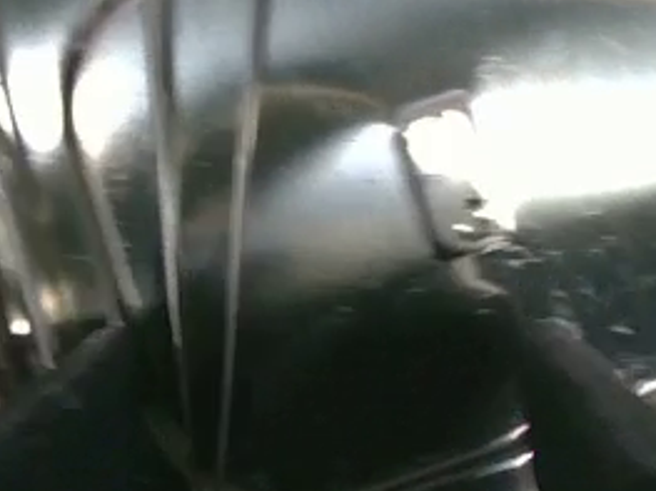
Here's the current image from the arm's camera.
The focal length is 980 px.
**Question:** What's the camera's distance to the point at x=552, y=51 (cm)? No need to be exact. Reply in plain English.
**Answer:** The camera is 15 cm from the point at x=552, y=51.

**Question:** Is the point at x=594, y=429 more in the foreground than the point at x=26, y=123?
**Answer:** yes

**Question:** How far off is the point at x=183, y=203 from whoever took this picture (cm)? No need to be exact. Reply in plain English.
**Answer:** Somewhere near 15 cm.

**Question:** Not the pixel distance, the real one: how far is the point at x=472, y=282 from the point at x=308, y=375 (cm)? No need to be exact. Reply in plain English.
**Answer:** That's roughly 3 cm.

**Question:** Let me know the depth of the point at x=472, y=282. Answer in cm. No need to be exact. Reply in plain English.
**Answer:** Approximately 15 cm.

